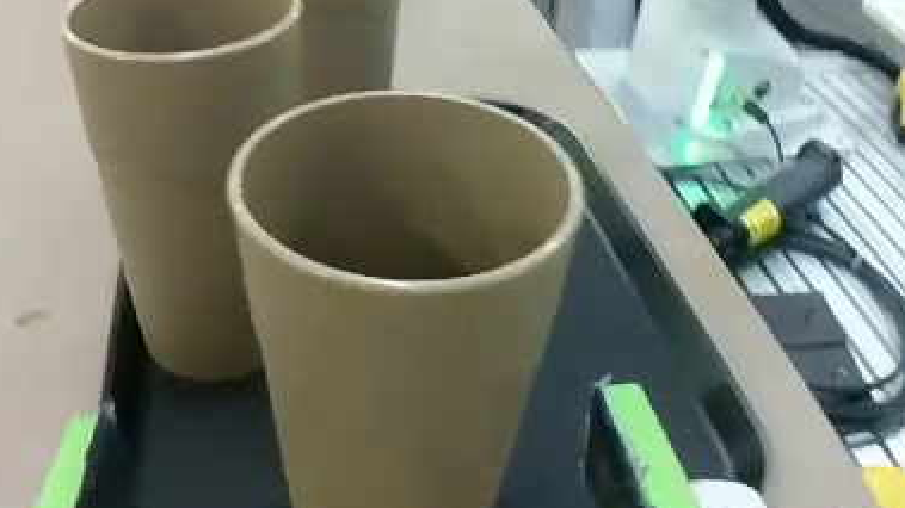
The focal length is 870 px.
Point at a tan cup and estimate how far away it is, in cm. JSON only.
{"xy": [404, 220], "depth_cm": 26.6}
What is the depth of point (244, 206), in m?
0.22
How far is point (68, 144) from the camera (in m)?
0.53
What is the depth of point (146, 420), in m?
0.34
